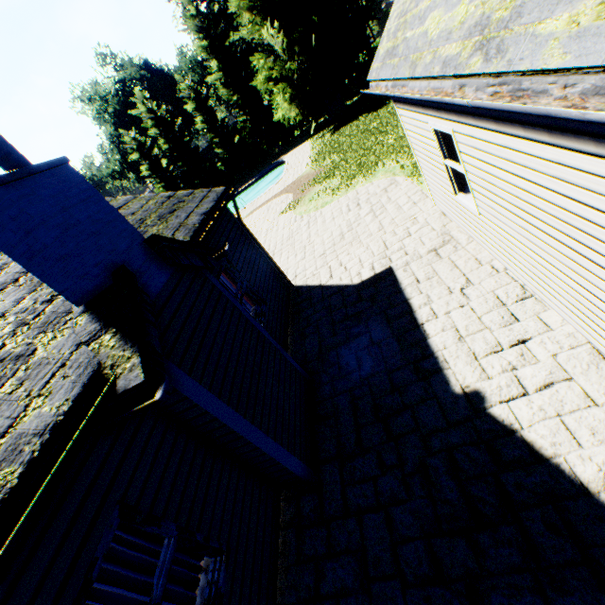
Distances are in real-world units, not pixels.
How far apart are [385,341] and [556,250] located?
302cm

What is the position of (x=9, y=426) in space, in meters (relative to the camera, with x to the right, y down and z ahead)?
(-2.36, 1.00, 2.44)

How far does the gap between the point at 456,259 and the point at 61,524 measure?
700cm

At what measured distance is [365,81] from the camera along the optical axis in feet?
125

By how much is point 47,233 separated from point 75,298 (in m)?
0.74

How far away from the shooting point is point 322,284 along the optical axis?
8758 mm

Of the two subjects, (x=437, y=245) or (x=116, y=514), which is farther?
(x=437, y=245)

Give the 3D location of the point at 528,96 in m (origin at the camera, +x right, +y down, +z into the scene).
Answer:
(1.69, -1.54, 2.26)

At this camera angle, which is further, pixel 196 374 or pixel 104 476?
pixel 196 374

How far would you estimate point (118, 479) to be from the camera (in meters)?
2.93

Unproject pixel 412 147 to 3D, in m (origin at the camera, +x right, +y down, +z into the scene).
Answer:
(2.70, -3.79, 7.41)

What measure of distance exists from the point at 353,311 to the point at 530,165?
4422mm

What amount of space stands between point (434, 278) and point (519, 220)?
2383mm

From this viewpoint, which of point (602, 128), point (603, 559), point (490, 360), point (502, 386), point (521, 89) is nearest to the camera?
point (602, 128)

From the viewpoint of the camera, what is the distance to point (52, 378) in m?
2.84

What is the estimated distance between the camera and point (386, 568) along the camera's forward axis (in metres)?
3.45

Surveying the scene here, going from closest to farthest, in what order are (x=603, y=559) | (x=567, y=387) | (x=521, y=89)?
(x=521, y=89)
(x=603, y=559)
(x=567, y=387)

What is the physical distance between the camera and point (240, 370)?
4.40m

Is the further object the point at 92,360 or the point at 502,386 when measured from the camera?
the point at 502,386

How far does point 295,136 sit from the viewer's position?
39.6m

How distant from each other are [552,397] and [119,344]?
4958 millimetres

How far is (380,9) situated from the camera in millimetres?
71188

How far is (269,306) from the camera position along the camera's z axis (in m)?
7.73
